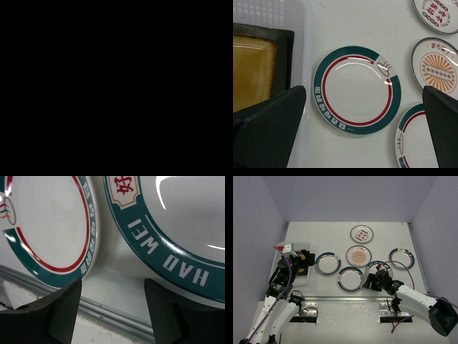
Must the end effector translate rightward to align with the amber square plate @ (x=239, y=71)?
A. Yes B. No
-> B
How far past the fingertips, in the pointing direction, is the amber square plate @ (x=239, y=71)?
A. 2.8 in B. 4.9 in C. 8.5 in
-> B
